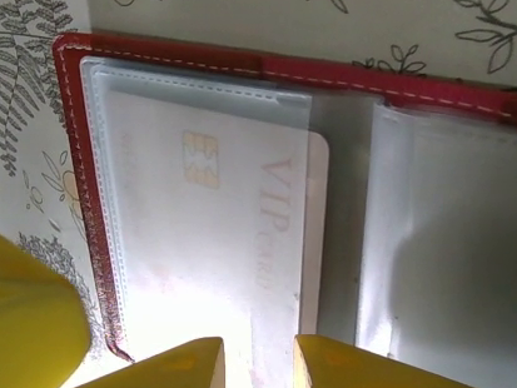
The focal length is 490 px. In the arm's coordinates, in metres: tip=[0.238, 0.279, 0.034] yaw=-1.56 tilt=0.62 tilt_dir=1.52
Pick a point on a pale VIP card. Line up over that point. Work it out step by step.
Pale VIP card: at (209, 183)
Where the gripper would land: (293, 324)
Error right in the image ≈ -0.019 m
Error up in the image ≈ 0.028 m
Image right, in the arm's axes = (cos(yaw), sin(yaw)) = (cos(-1.56), sin(-1.56)) = (0.011, -1.000)
Image up, in the arm's axes = (-sin(yaw), cos(yaw)) = (1.000, 0.011)
Move = error right × image right + error up × image up = -0.019 × (0.011, -1.000) + 0.028 × (1.000, 0.011) = (0.028, 0.019) m
Target = tip + move = (0.238, 0.279) + (0.028, 0.019) = (0.266, 0.298) m
Length of the move = √(0.028² + 0.019²) = 0.034 m
Lined up before moving (within 0.02 m)? 0.034 ≥ 0.02, so no
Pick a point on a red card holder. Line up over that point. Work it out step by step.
Red card holder: at (510, 108)
Where the gripper would land: (293, 324)
Error right in the image ≈ 0.032 m
Error up in the image ≈ 0.050 m
Image right, in the arm's axes = (cos(yaw), sin(yaw)) = (cos(-1.56), sin(-1.56)) = (0.011, -1.000)
Image up, in the arm's axes = (-sin(yaw), cos(yaw)) = (1.000, 0.011)
Move = error right × image right + error up × image up = 0.032 × (0.011, -1.000) + 0.050 × (1.000, 0.011) = (0.050, -0.031) m
Target = tip + move = (0.238, 0.279) + (0.050, -0.031) = (0.288, 0.248) m
Length of the move = √(0.050² + (-0.031)²) = 0.059 m
Lined up before moving (within 0.02 m)? 0.059 ≥ 0.02, so no
